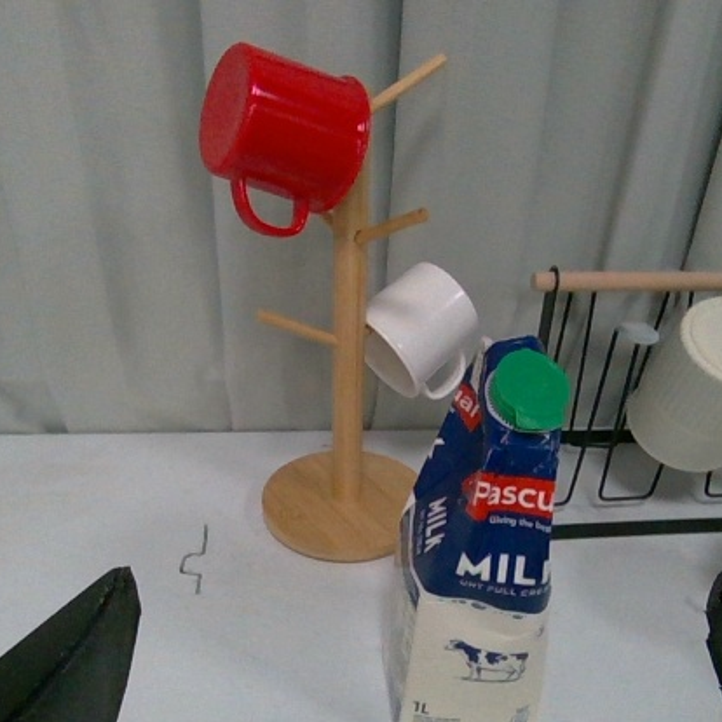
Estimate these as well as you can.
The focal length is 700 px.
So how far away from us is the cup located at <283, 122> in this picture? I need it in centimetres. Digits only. 33.9
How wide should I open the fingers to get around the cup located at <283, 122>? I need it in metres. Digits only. 0.087
